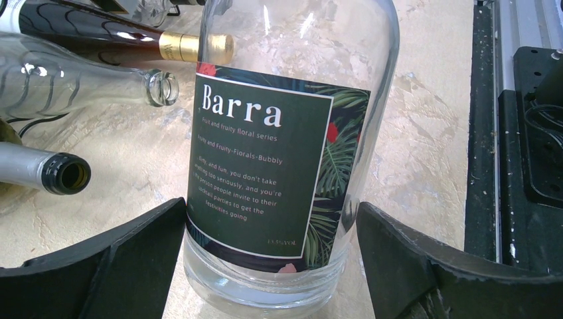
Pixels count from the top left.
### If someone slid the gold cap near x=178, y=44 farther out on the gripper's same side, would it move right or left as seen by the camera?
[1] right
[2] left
2

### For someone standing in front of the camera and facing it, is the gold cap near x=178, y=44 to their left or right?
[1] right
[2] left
1

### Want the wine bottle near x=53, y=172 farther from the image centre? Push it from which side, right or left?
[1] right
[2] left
1

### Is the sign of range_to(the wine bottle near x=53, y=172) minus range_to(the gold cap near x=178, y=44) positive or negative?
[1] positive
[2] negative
2

